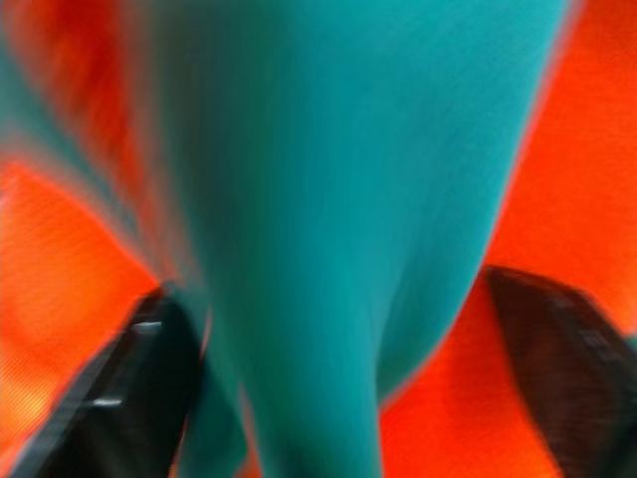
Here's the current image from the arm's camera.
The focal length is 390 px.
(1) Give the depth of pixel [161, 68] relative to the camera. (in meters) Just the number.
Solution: 0.075
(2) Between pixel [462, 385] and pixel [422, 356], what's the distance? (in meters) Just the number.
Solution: 0.013
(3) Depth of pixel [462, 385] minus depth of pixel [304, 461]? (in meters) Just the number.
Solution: 0.025
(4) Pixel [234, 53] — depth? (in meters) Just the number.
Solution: 0.072
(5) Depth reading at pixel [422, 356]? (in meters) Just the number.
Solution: 0.089
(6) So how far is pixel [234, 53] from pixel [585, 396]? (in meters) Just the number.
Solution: 0.086
